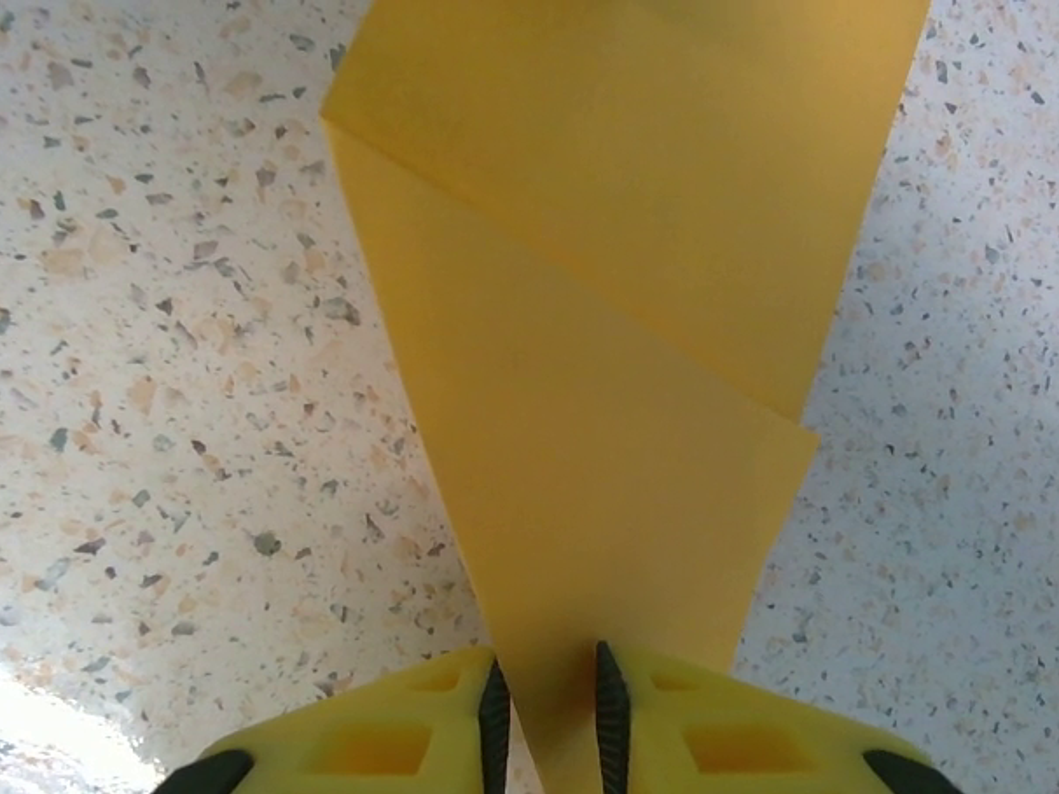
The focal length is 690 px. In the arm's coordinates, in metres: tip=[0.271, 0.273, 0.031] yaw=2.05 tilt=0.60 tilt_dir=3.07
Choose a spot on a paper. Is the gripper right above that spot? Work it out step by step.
Paper: at (605, 196)
Where the gripper would land: (527, 656)
Gap right in the picture ≈ 0.015 m
Gap up in the picture ≈ 0.073 m
Picture right, in the arm's axes = (cos(yaw), sin(yaw)) = (cos(2.05), sin(2.05)) = (-0.461, 0.887)
Picture up, in the arm's axes = (-sin(yaw), cos(yaw)) = (-0.887, -0.461)
Move = gap right * picture right + gap up * picture up = 0.015 * (-0.461, 0.887) + 0.073 * (-0.887, -0.461) = (-0.072, -0.020) m
Target = tip + move = (0.271, 0.273) + (-0.072, -0.020) = (0.199, 0.253) m
Length of the move = sqrt((-0.072)^2 + (-0.020)^2) = 0.075 m
Lined up (within 0.02 m)? 0.075 >= 0.02, so no
